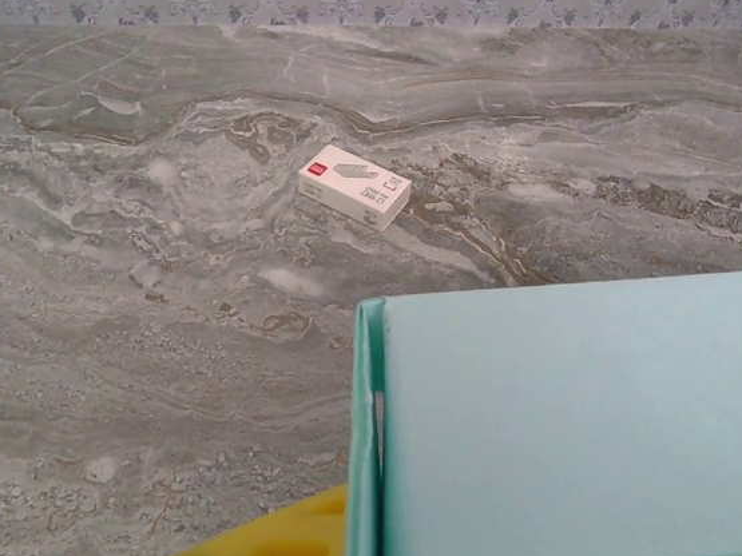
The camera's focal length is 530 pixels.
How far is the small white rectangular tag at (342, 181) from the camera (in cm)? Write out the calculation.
Actual size ≈ 5.8 cm
Opposite edges: (305, 164), (402, 209)
Size in the image = √((402 − 305)² + (209 − 164)²) = 107 px
Depth = focal length × actual size ÷ size in the image = 530 × 5.8 ÷ 107 = 28.7 cm
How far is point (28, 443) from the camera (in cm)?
20.3
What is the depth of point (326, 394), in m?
0.225
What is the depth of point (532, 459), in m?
0.052
